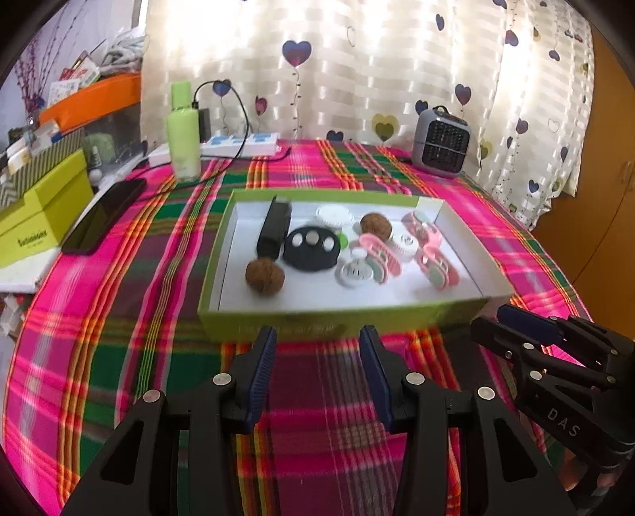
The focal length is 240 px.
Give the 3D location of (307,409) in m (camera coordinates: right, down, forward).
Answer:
(-0.006, 0.081, 0.126)

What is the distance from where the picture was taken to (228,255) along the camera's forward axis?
20.5cm

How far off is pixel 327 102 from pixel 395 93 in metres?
0.176

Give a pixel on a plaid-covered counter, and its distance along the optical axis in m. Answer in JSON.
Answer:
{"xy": [119, 317], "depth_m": 0.147}

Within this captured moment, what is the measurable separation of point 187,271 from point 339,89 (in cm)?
50.6

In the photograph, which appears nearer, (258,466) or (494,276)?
(258,466)

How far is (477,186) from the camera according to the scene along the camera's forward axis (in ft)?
1.457

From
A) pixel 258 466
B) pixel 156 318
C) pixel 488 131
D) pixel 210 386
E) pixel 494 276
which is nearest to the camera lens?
pixel 210 386

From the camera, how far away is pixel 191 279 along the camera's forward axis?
7.22 inches

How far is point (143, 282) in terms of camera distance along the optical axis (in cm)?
17.5

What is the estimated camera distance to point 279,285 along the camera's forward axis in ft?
0.564

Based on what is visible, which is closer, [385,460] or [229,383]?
[229,383]

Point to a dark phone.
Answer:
(105, 214)

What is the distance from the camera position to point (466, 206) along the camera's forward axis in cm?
34.7

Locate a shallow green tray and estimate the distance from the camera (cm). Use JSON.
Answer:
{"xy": [341, 317], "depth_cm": 14.0}

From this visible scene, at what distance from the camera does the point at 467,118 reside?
1.618 ft

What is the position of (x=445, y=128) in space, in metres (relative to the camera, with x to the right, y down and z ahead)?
(0.240, -0.265, 0.357)

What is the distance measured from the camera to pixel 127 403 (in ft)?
0.340

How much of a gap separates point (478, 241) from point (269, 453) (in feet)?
0.816

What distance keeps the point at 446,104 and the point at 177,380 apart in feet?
2.548
